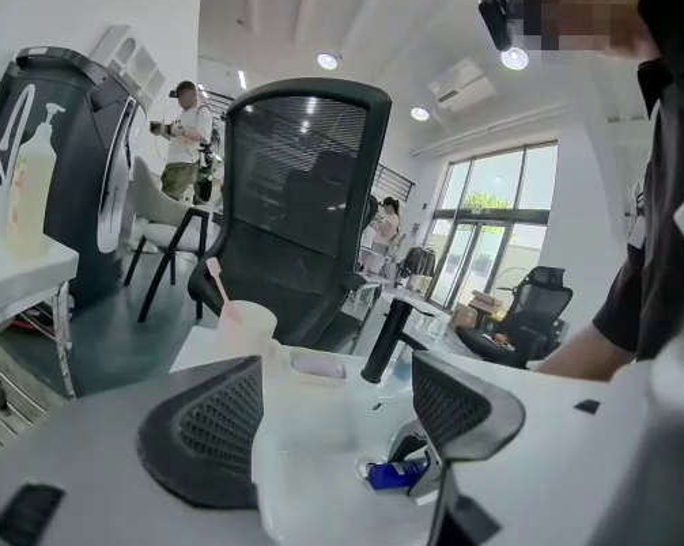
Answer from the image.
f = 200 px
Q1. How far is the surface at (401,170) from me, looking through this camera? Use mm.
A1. About 5775 millimetres

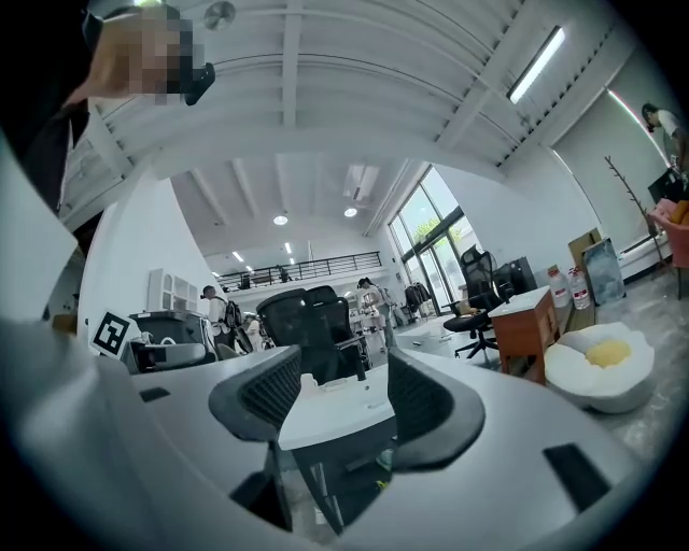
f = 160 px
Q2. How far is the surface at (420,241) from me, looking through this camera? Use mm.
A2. About 5066 millimetres

